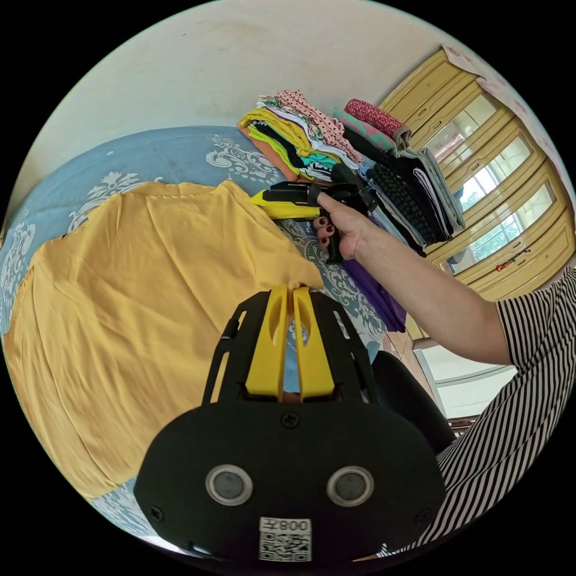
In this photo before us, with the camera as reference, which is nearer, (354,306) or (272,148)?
(354,306)

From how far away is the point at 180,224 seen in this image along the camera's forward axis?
38.7cm

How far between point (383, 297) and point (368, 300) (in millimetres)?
78

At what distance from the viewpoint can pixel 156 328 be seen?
0.968 ft

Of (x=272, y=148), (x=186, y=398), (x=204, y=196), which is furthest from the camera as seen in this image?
(x=272, y=148)

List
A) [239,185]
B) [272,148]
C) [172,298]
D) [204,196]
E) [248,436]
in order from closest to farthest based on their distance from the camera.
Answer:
[248,436] < [172,298] < [204,196] < [239,185] < [272,148]

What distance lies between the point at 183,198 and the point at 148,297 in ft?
1.094

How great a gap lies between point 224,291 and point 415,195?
1.261 m

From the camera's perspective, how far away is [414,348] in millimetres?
2264

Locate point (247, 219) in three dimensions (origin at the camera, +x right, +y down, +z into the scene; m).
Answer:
(-0.126, -0.224, 0.475)

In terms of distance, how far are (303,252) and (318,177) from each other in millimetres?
522

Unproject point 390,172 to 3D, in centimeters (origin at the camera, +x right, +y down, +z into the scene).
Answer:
(72.3, -85.9, 89.1)

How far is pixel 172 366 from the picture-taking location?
0.932 ft

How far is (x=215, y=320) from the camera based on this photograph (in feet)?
1.193

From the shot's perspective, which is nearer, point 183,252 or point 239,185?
point 183,252

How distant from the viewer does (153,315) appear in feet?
0.987

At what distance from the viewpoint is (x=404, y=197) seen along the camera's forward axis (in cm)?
88.4

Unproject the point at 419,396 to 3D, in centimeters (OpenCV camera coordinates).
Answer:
(46.9, 37.2, 42.8)

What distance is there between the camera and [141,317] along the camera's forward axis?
28.6 cm

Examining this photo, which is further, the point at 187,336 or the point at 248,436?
the point at 187,336

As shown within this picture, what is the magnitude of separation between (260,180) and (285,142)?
28.1 cm

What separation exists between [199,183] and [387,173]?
3.959 feet

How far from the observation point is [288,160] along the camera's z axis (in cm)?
69.5
